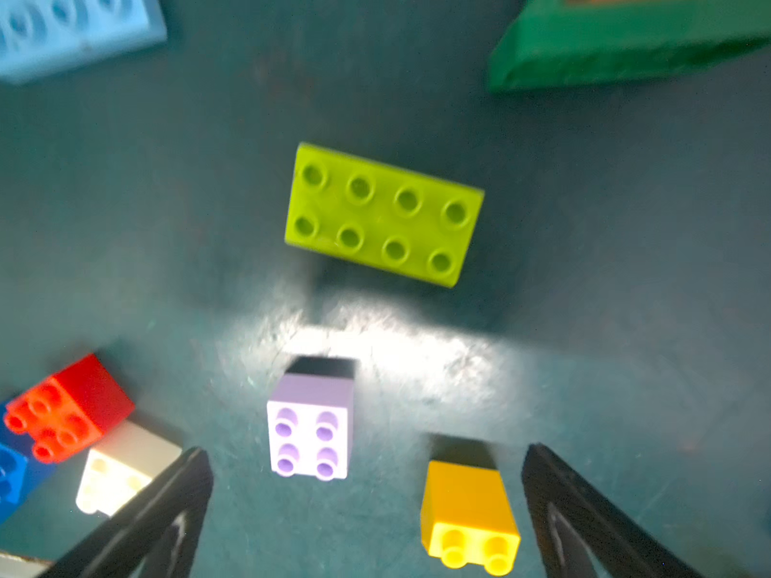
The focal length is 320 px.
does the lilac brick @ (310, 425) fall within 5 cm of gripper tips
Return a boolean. True
